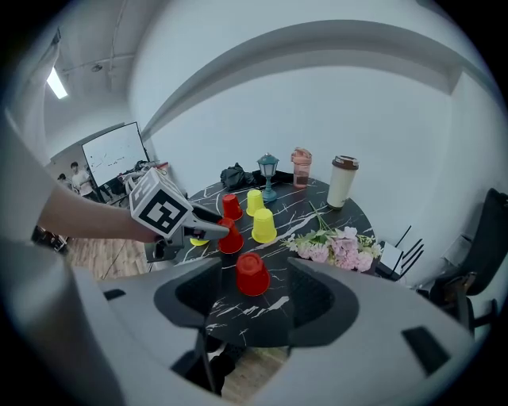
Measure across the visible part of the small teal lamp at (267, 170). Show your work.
True size ~ 19.2 cm
Edges: (267, 153), (267, 201)
Size in pixels = 201 - 153 = 48 px
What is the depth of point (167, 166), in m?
1.860
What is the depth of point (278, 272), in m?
0.249
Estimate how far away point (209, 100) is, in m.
0.773
